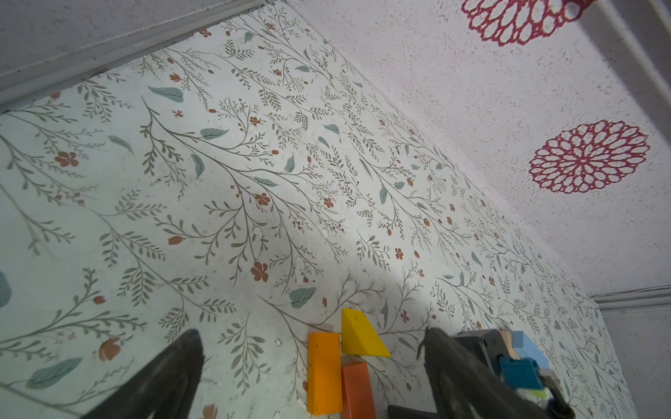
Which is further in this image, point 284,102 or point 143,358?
point 284,102

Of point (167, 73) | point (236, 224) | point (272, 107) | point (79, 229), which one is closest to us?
point (79, 229)

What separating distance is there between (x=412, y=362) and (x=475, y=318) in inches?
6.48

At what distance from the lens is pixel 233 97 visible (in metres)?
0.307

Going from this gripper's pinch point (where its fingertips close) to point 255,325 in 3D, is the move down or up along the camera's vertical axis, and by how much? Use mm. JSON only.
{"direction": "down", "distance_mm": 48}

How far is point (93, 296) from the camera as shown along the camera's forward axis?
6.55 inches

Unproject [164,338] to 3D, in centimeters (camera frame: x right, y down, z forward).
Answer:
(-11.3, 9.3, 17.7)

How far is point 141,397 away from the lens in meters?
0.067

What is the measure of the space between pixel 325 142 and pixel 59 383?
0.338 m

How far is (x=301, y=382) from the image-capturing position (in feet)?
0.694

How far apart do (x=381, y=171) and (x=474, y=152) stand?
13.24 inches

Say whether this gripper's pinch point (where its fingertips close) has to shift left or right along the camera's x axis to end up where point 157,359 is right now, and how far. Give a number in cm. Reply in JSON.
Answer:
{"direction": "left", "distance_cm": 5.3}

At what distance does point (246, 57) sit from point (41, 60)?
22.2cm

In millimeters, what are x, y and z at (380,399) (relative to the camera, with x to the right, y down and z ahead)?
(66, 185, 242)

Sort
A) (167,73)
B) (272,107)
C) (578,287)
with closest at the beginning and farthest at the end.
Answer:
1. (167,73)
2. (272,107)
3. (578,287)

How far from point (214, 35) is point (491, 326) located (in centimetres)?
59.9

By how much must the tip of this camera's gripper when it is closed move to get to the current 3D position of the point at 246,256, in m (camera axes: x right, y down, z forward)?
(-0.068, -0.006, 0.138)

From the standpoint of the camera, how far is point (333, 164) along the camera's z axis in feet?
1.151

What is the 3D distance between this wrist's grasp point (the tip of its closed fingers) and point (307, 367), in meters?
0.153

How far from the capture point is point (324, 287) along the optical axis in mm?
261

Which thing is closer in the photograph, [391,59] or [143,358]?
[143,358]

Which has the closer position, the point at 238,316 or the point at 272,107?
the point at 238,316

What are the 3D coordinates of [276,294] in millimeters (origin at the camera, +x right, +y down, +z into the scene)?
(-40, 80, 231)

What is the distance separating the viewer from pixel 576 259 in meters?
0.663

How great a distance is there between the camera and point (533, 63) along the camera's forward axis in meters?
0.439

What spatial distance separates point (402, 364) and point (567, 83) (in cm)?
55.9

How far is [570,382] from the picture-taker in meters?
0.433
